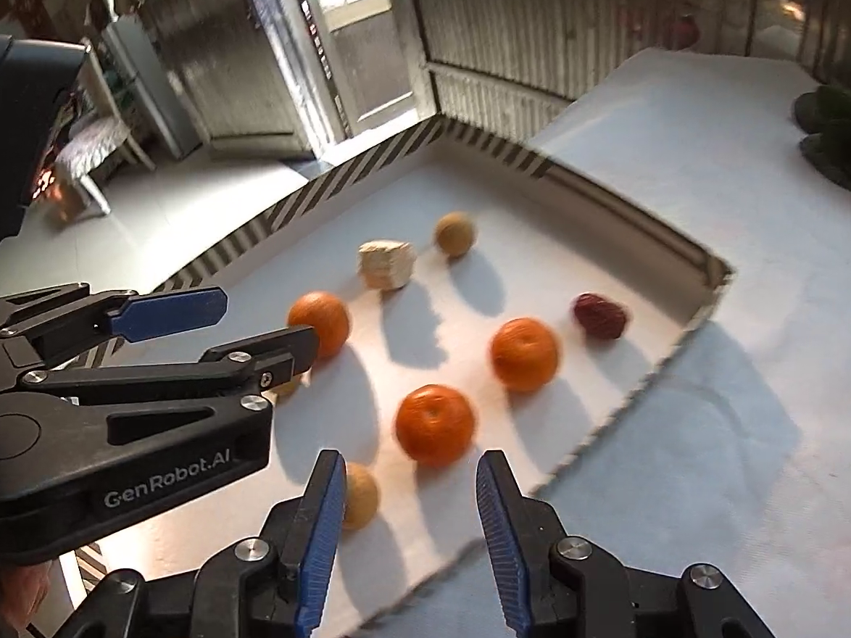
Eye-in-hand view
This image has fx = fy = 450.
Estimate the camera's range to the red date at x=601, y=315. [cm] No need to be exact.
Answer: 19 cm
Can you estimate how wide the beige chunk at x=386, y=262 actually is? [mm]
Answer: 29 mm
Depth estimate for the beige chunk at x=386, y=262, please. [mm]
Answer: 226 mm
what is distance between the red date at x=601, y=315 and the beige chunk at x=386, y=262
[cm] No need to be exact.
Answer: 11 cm
